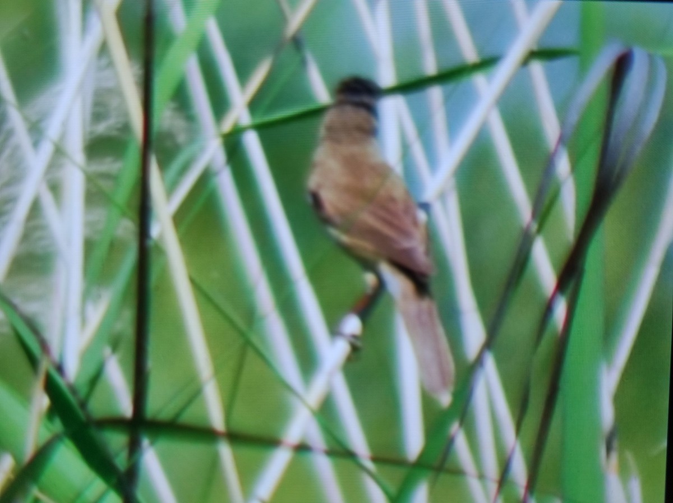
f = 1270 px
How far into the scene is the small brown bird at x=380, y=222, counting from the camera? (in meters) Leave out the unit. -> 0.605
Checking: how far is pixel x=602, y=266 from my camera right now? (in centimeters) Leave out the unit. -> 62.5
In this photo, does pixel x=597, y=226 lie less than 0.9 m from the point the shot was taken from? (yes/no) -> Yes.
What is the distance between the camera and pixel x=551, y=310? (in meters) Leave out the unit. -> 0.615
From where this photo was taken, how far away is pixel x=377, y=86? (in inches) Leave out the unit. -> 24.1
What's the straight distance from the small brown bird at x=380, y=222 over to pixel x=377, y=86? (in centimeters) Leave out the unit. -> 6.6
